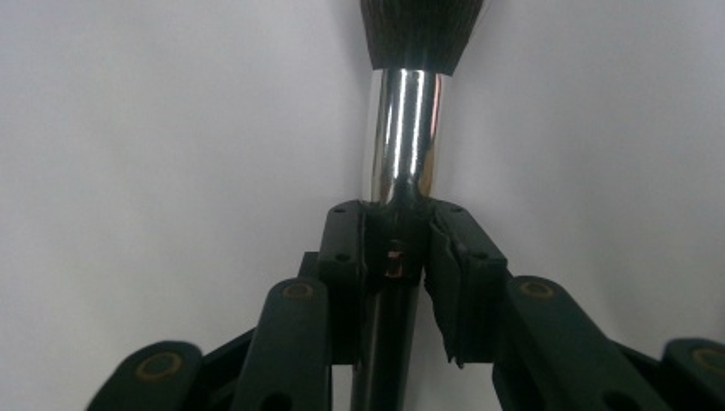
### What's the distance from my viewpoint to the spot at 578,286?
The camera is 11.2 centimetres from the spot at 578,286.

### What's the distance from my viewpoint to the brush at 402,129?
The camera is 7.6 centimetres from the brush at 402,129.

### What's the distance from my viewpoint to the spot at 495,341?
The camera is 7.2 centimetres from the spot at 495,341.

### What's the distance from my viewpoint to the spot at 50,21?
The camera is 10.8 centimetres from the spot at 50,21.

